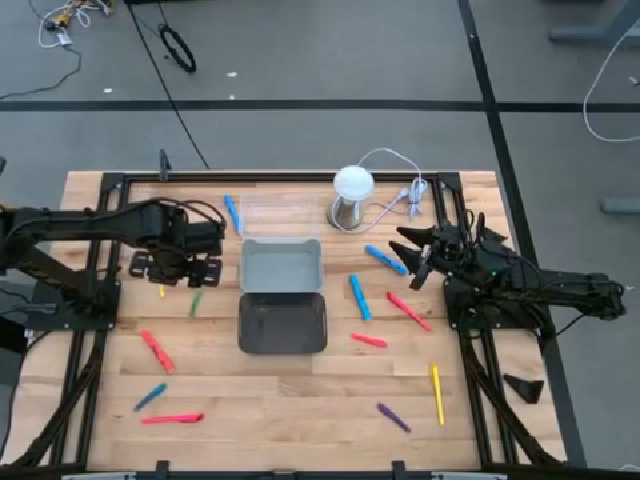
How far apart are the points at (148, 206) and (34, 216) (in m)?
0.169
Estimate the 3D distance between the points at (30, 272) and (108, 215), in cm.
22.9
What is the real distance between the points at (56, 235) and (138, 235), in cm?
12.4
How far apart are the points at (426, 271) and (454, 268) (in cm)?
7.3
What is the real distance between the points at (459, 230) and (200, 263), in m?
0.513
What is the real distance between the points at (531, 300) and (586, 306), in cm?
11.0
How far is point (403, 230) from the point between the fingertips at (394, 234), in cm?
2.5
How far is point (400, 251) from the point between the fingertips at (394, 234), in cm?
4.8
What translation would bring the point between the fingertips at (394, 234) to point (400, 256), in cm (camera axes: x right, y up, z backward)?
0.8, -4.8, 2.3
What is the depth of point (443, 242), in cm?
83.0
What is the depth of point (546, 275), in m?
0.848
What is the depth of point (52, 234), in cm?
65.0
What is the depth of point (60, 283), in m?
0.833
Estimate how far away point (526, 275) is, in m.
0.838
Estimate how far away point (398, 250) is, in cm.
89.6
